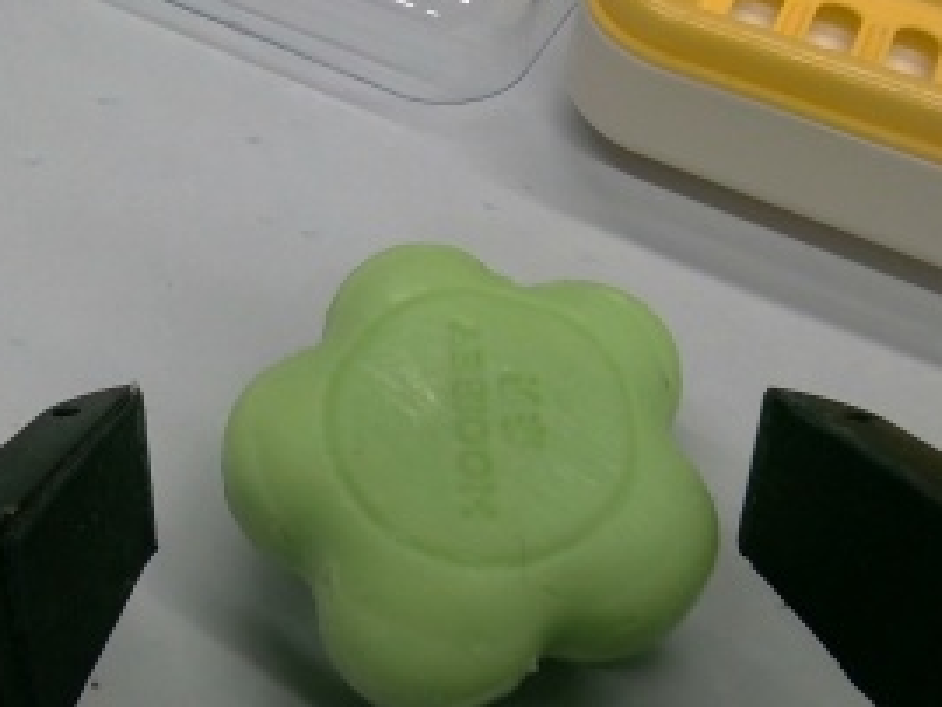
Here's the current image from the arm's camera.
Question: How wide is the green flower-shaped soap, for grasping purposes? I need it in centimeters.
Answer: approx. 5.8 centimetres

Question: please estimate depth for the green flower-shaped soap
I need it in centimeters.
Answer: approx. 8.9 centimetres

